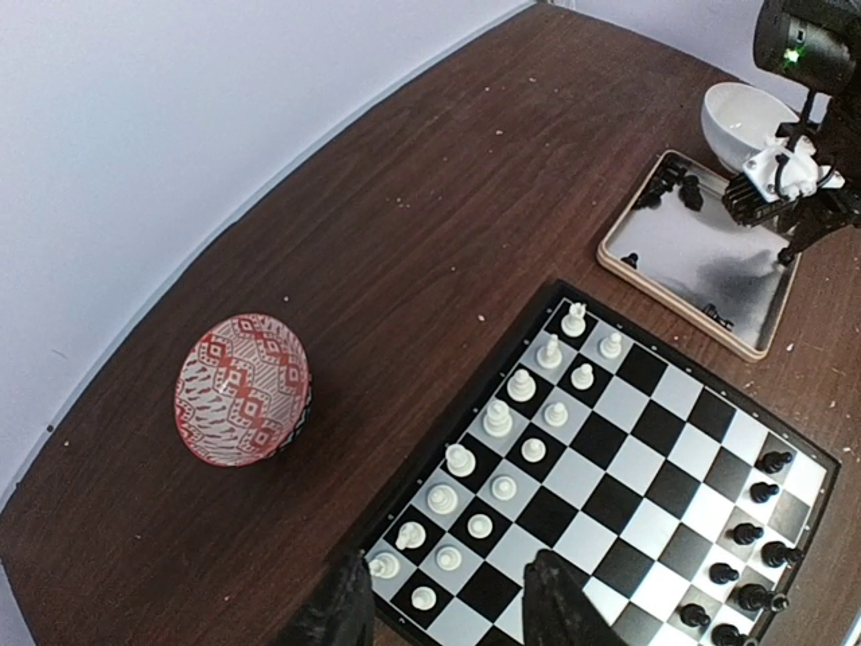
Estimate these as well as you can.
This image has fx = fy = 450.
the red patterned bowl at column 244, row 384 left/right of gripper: left
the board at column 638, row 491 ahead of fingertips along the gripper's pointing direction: 145 millimetres
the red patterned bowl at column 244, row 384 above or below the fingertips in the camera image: above
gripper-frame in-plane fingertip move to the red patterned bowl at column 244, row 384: left 170 millimetres and down 96 millimetres
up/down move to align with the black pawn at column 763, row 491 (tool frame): down 116 millimetres
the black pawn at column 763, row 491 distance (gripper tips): 280 millimetres
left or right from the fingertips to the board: right
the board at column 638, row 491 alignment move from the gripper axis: right 129 millimetres and down 122 millimetres
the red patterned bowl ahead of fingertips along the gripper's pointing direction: 241 millimetres
